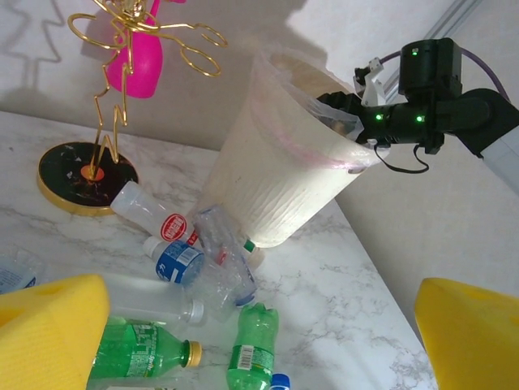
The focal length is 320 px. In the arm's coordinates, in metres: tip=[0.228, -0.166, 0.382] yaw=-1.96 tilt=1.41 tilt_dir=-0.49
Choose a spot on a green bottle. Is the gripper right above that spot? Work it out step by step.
Green bottle: pixel (249, 373)
Spot straight below the gripper: below the picture
Error right in the picture ≈ 0.170 m
Error up in the picture ≈ 0.108 m
Picture right, in the arm's axes = (cos(yaw), sin(yaw)) = (cos(-1.96), sin(-1.96)) = (-0.379, -0.925)
Picture up, in the arm's axes = (-sin(yaw), cos(yaw)) = (0.925, -0.379)
Move = error right * picture right + error up * picture up = 0.170 * (-0.379, -0.925) + 0.108 * (0.925, -0.379) = (0.035, -0.198) m
Goal = tip + move = (0.228, -0.166) + (0.035, -0.198) = (0.263, -0.364) m
Length of the move = sqrt(0.035^2 + (-0.198)^2) = 0.201 m
Lined up (within 0.02 m)? 0.201 >= 0.02, so no
